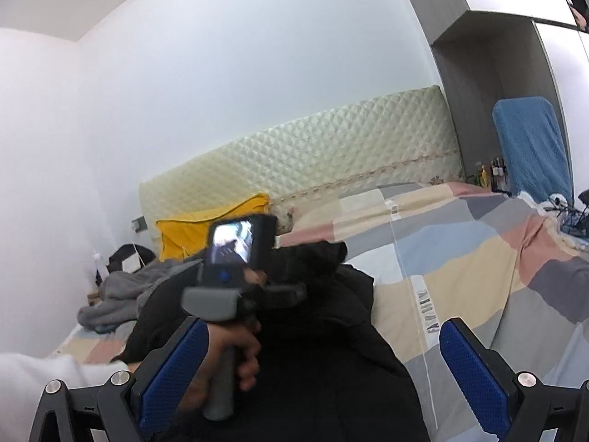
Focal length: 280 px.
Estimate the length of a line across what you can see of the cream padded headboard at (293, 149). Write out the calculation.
Actual span ≈ 39.3 cm
Edge pixels: (288, 121), (304, 200)
Span in the image = √((304 − 288)² + (200 − 121)²) = 81 px
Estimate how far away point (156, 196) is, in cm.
137.5
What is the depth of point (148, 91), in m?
1.299
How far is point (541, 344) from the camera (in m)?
0.254
